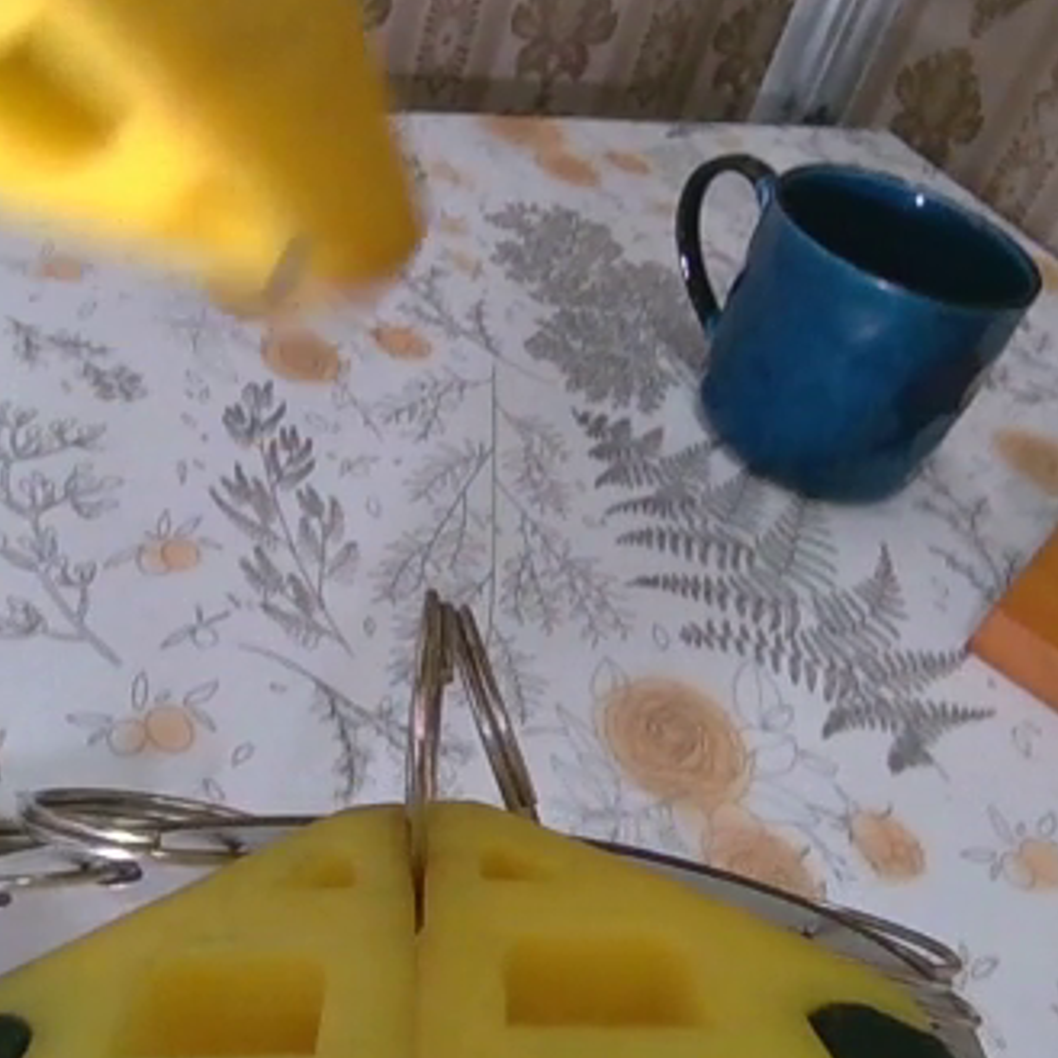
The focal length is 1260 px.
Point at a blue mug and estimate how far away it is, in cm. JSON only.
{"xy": [857, 310], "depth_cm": 37.7}
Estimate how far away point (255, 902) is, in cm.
7.5
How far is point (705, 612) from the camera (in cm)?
36.8
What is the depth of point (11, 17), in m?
0.076
